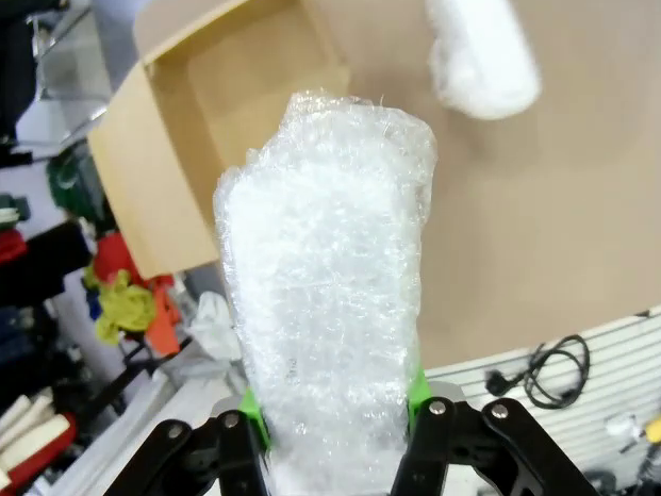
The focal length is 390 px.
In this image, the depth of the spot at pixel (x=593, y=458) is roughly 61 cm.
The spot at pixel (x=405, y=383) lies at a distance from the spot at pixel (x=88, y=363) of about 252 cm.
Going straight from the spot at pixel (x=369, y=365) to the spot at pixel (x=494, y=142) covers 35 cm.
